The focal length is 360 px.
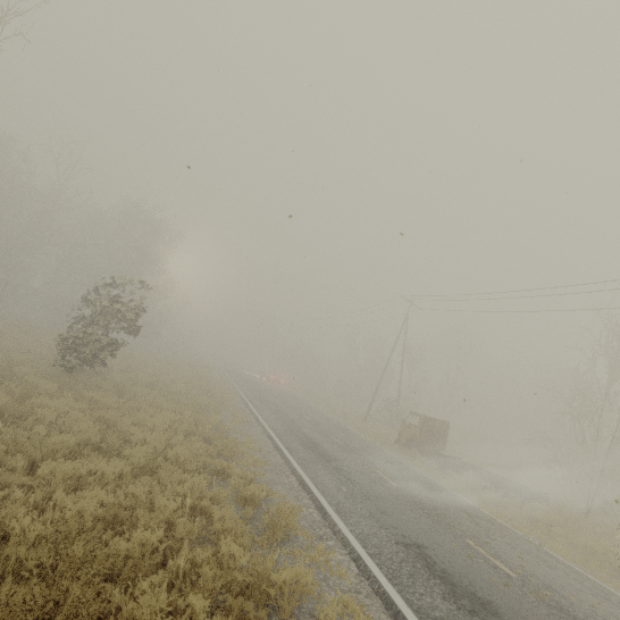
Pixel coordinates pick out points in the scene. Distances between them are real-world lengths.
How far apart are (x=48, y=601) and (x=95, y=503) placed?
180 cm

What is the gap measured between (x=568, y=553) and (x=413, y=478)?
17.2 ft

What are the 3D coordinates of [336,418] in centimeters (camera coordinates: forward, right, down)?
(2982, 222, 886)

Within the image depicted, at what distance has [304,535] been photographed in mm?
7733

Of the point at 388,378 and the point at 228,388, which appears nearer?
the point at 228,388

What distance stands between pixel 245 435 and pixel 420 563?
8785 millimetres

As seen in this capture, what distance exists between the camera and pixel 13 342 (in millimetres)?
18223

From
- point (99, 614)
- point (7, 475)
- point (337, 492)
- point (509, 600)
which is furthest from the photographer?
point (337, 492)

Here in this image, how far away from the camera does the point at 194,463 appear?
9183mm

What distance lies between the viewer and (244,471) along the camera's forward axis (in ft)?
32.0

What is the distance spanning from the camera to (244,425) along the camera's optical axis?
16934 mm

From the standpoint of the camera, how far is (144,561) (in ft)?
18.1

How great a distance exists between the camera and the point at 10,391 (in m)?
11.7

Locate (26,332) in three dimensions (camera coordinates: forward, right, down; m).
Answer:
(24.16, -18.47, 1.46)

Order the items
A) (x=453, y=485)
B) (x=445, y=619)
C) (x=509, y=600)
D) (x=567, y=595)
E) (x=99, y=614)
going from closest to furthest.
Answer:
1. (x=99, y=614)
2. (x=445, y=619)
3. (x=509, y=600)
4. (x=567, y=595)
5. (x=453, y=485)

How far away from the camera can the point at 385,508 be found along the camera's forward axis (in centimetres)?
1021

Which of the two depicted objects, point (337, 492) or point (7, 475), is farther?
point (337, 492)

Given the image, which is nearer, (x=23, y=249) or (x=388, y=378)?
(x=23, y=249)

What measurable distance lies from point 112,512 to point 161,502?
88cm
